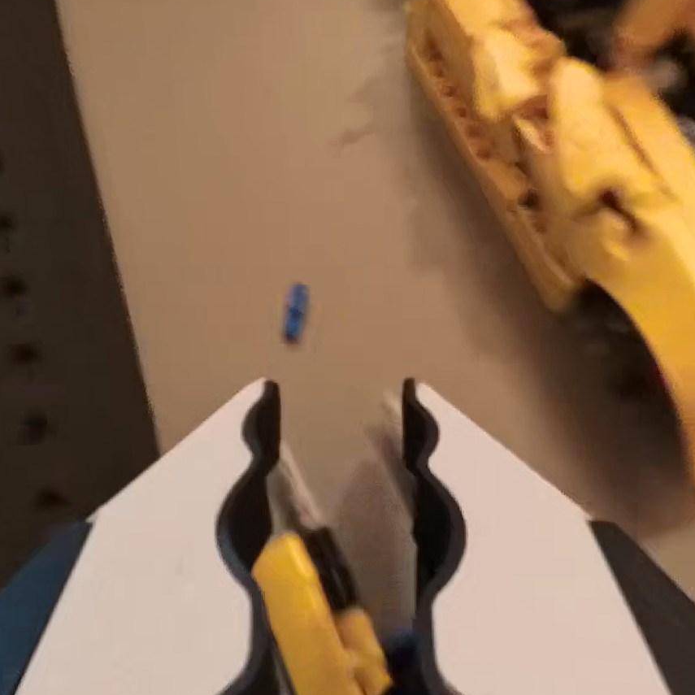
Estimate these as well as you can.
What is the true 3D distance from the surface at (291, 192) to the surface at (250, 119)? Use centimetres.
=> 3 cm
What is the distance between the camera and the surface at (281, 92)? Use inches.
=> 9 in
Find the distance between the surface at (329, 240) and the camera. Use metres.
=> 0.20 m
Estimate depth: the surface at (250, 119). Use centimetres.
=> 22 cm
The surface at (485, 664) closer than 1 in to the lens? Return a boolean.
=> false
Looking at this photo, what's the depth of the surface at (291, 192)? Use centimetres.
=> 21 cm
